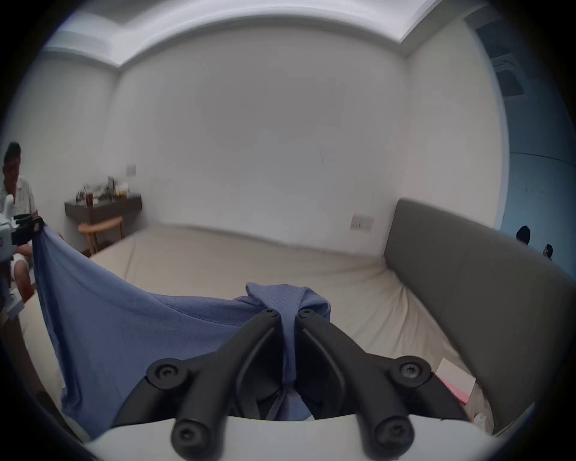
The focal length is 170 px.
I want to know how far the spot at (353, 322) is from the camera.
0.599 m.
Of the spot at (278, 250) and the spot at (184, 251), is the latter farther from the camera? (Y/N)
N
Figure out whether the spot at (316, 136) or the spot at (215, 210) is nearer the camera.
The closer one is the spot at (316, 136).
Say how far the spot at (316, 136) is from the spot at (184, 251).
roughly 1.160 m
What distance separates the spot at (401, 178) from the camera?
About 1.110 m from the camera.
